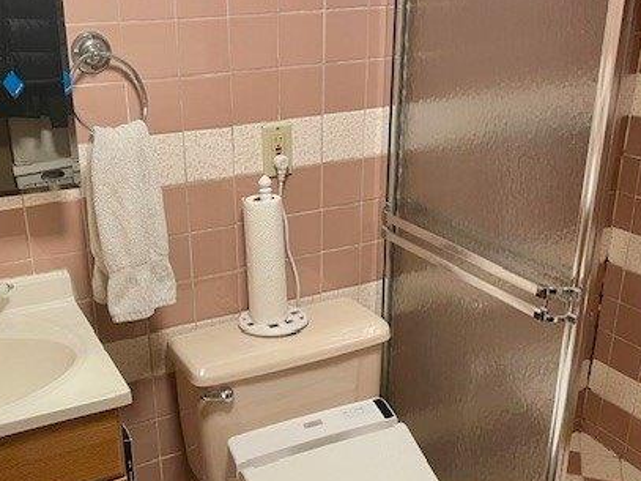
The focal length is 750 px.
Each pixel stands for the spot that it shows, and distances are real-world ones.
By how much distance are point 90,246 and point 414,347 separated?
2.78 feet

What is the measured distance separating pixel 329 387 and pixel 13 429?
767 mm

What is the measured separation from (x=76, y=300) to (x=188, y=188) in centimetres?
34

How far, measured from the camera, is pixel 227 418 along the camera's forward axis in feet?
5.26

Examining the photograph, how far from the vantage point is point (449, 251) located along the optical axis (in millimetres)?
1683

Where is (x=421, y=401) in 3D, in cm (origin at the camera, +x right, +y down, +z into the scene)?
(26, 41, 192)

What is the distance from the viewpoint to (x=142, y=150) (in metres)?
1.45

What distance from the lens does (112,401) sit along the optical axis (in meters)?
1.21

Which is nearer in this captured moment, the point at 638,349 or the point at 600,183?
the point at 600,183

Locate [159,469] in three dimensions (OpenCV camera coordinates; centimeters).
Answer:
(-39, 56, 180)

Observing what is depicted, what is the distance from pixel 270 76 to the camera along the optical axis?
5.43 ft

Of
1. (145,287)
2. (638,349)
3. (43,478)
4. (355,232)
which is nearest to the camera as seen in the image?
(43,478)

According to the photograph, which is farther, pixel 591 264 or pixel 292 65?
pixel 292 65

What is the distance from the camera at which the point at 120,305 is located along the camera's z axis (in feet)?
4.86

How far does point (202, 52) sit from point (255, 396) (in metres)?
0.74

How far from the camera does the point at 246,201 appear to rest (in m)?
1.62

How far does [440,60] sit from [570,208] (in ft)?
1.58

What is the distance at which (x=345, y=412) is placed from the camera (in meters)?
1.68

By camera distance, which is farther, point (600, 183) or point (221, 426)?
point (221, 426)

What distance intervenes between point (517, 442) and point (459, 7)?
2.97 ft

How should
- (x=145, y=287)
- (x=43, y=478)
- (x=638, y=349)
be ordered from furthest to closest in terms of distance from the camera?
(x=638, y=349), (x=145, y=287), (x=43, y=478)

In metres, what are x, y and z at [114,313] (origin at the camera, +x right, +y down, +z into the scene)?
(-0.41, 0.14, 1.48)

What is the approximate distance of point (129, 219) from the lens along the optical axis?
4.76 feet
